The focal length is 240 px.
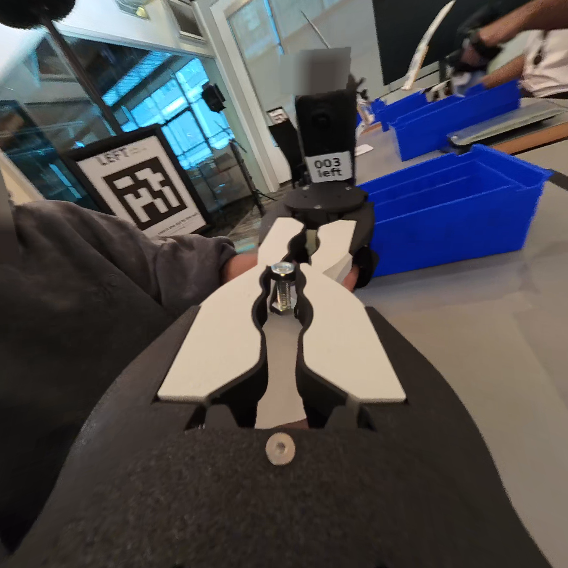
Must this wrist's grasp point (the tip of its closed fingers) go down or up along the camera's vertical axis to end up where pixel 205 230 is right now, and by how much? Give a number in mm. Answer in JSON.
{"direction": "up", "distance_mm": 160}

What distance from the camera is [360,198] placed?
20.2cm

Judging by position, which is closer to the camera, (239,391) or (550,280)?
(239,391)

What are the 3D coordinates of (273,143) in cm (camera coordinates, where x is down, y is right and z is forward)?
(-279.2, -20.3, 474.9)

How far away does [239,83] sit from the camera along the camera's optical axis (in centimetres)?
430.0

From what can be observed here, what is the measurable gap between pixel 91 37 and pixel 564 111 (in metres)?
3.617

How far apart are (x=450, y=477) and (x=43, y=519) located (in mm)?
78

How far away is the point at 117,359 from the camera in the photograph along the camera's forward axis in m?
0.347

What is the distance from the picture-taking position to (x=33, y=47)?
2115 mm

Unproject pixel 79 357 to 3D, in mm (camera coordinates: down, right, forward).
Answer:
(97, -269, 313)

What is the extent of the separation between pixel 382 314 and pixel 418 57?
2218mm

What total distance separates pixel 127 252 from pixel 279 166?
5132mm

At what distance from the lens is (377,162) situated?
0.876 metres

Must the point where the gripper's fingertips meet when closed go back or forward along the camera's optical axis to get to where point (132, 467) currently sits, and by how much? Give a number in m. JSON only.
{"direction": "back", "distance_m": 0.097}

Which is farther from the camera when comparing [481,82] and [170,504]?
[481,82]

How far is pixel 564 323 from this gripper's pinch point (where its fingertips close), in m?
0.296

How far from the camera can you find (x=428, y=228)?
32.6 cm

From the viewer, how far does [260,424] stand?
0.276m

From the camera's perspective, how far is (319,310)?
92mm

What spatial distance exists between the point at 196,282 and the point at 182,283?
0.031m

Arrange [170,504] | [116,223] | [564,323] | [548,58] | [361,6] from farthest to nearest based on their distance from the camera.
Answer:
[361,6]
[548,58]
[116,223]
[564,323]
[170,504]

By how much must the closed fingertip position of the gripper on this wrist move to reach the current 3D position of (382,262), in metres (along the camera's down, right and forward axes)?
(-0.024, 0.157, 0.236)

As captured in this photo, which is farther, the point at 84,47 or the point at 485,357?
the point at 84,47

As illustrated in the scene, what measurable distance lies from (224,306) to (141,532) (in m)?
0.063

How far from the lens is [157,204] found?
2.197 feet

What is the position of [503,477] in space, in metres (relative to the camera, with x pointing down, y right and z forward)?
(0.139, 0.158, 0.171)

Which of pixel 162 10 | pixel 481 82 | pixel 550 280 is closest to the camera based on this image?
pixel 550 280
